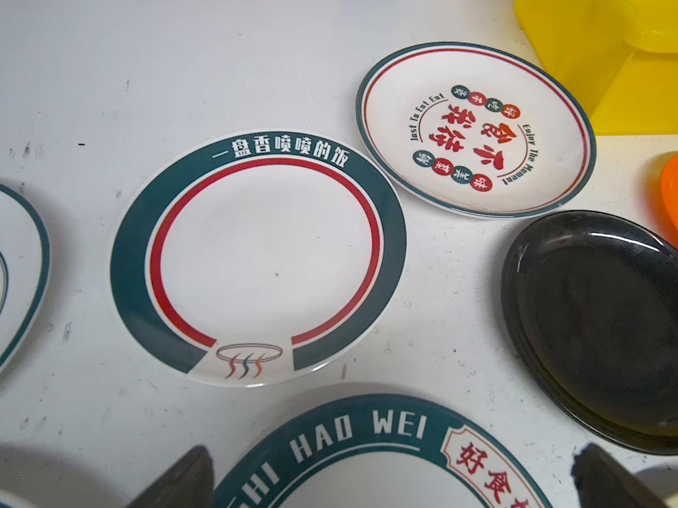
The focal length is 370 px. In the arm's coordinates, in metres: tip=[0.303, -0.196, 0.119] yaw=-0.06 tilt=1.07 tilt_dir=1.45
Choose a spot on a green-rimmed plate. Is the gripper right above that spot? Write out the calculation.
Green-rimmed plate: at (352, 431)
Spot straight below the gripper: (365, 492)
Offset right in the picture ≈ -0.008 m
Offset up in the picture ≈ 0.026 m
Picture right, in the arm's axes = (cos(yaw), sin(yaw)) = (cos(-0.06), sin(-0.06)) = (0.998, -0.060)
Picture up, in the arm's axes = (-sin(yaw), cos(yaw)) = (0.060, 0.998)
Move = offset right · picture right + offset up · picture up = -0.008 · (0.998, -0.060) + 0.026 · (0.060, 0.998) = (-0.006, 0.026) m
New position = tip + move = (0.303, -0.196) + (-0.006, 0.026) = (0.297, -0.170) m
Distance to move = √((-0.006)² + 0.026²) = 0.027 m
Lined up (within 0.02 m)? 0.027 ≥ 0.02, so no
